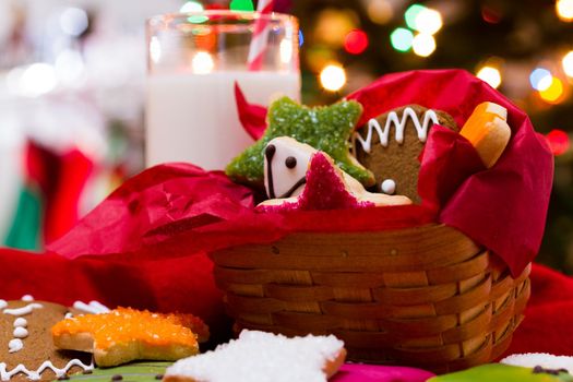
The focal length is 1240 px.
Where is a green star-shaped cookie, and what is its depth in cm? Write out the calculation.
Position in the image: (305, 131)
Opposite edges: (227, 166), (354, 127)
Size in the image = sqrt((354 - 227)**2 + (166 - 127)**2) = 133 px
True size ~ 6.5 cm
Depth = focal length * true size / size in the image = 1240 * 6.5 / 133 = 60.6 cm
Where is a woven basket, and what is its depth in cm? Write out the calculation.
Position in the image: (379, 294)
Opposite edges: (215, 276), (523, 309)
Size in the image = sqrt((523 - 215)**2 + (309 - 276)**2) = 310 px
True size ~ 13.4 cm
Depth = focal length * true size / size in the image = 1240 * 13.4 / 310 = 53.6 cm
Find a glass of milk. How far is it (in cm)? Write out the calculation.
Position in the image: (211, 81)
Opposite edges: (145, 157), (274, 13)
Size in the image = sqrt((274 - 145)**2 + (157 - 13)**2) = 193 px
True size ~ 11.9 cm
Depth = focal length * true size / size in the image = 1240 * 11.9 / 193 = 76.5 cm
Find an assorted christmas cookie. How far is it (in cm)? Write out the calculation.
Position in the image: (131, 335)
Opposite edges: (52, 335), (207, 336)
Size in the image = sqrt((207 - 52)**2 + (336 - 335)**2) = 155 px
True size ~ 6.8 cm
Depth = focal length * true size / size in the image = 1240 * 6.8 / 155 = 54.4 cm
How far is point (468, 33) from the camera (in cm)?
102.9
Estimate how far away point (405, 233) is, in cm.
51.3
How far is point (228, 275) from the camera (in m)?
0.571
